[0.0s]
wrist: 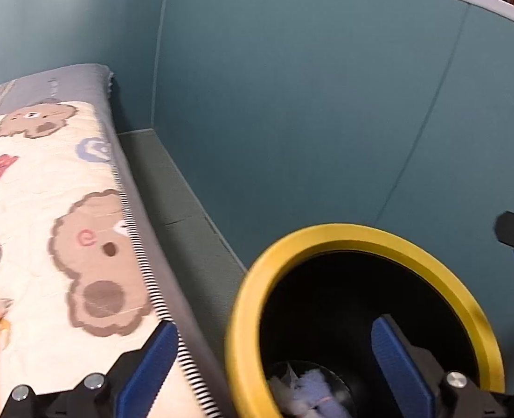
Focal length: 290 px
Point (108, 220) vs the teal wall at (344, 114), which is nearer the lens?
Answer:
Point (108, 220).
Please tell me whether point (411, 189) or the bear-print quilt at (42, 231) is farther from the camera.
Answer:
Point (411, 189).
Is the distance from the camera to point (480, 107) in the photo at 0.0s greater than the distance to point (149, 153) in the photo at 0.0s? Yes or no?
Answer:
no
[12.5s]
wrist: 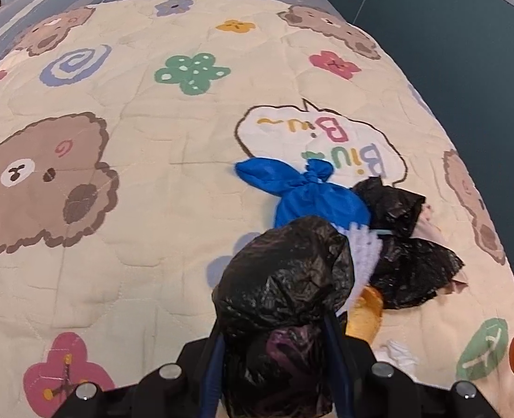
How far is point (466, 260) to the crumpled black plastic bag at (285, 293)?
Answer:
Close to 27.8 centimeters.
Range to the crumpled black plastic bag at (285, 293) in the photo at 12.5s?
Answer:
The crumpled black plastic bag at (285, 293) in the photo at 12.5s sits about 9.0 centimeters away.
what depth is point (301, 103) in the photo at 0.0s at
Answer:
55.5 centimeters or so.
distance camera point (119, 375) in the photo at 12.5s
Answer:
Roughly 15.7 centimeters from the viewpoint.
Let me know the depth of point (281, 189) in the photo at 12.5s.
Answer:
25.5 centimeters or so.
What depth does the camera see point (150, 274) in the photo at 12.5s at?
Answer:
Somewhere near 20.6 centimeters.
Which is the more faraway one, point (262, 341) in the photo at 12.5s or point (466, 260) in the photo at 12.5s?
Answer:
My answer is point (466, 260) in the photo at 12.5s.
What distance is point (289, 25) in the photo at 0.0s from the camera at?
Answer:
Maybe 52.9 centimeters.
